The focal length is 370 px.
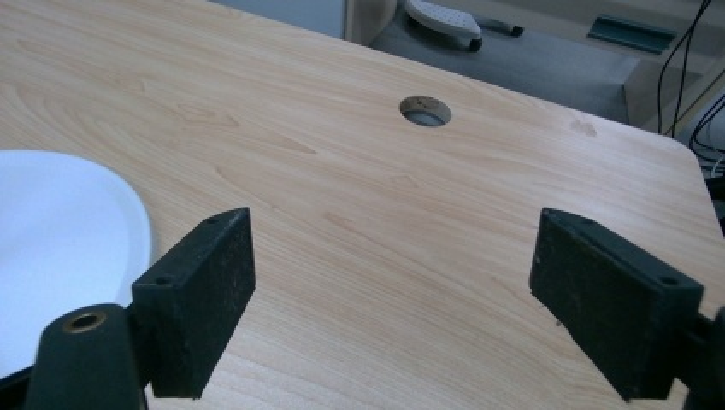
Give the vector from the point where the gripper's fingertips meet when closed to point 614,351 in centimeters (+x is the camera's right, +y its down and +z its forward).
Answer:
(4.0, 2.2, -4.1)

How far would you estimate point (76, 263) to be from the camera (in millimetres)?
202

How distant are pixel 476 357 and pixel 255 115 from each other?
0.25 metres

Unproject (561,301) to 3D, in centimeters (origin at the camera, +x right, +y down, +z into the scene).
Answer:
(4.6, 2.3, 8.6)

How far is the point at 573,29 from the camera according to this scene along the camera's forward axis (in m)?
1.15

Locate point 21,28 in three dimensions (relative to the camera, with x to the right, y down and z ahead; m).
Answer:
(-0.346, -0.180, 0.377)

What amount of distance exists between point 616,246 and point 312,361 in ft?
0.52

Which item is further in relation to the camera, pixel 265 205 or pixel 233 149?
pixel 233 149

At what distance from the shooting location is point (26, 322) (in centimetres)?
18.1

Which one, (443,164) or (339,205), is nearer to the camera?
(339,205)

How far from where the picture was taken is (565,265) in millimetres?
84

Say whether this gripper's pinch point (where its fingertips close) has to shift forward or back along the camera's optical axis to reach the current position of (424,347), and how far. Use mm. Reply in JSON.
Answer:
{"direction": "forward", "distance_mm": 92}

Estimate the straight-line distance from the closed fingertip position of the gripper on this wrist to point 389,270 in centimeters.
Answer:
12.8

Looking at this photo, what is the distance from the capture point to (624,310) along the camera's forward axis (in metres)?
0.07

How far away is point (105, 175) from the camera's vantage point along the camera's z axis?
0.24m

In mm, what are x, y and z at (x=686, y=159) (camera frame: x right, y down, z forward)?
(304, -42, 345)

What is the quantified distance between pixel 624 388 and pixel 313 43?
1.387 feet

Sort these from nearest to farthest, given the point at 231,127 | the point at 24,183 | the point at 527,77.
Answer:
1. the point at 24,183
2. the point at 231,127
3. the point at 527,77

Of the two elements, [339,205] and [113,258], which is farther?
[339,205]

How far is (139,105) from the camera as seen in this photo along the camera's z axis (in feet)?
1.04

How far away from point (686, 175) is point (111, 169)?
0.47 metres

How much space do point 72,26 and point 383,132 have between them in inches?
13.96

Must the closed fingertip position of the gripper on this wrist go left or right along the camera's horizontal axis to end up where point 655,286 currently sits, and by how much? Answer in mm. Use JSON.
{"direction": "right", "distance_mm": 41}

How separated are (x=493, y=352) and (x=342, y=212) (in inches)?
5.05

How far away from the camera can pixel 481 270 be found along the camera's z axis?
24.2 centimetres

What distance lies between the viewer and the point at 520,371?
0.660ft

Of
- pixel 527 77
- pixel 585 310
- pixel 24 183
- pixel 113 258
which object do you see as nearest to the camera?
pixel 585 310
